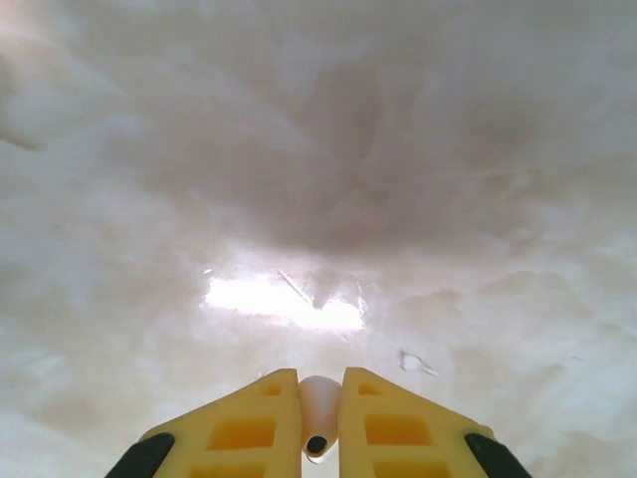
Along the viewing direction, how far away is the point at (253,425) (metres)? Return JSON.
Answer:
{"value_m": 0.071}
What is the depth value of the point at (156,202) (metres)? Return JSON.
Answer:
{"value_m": 0.116}
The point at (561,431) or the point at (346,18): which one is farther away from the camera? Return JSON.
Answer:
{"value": "point at (561,431)"}
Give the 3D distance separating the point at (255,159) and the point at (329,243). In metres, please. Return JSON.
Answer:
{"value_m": 0.034}
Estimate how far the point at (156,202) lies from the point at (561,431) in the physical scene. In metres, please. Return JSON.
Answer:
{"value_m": 0.171}
